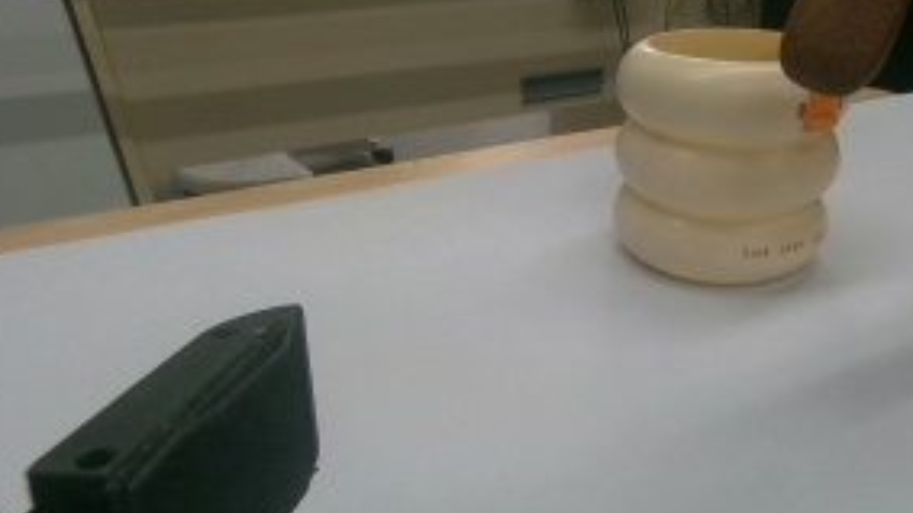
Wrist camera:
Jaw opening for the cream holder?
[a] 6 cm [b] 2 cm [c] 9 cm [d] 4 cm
c
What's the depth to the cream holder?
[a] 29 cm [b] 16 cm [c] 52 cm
a
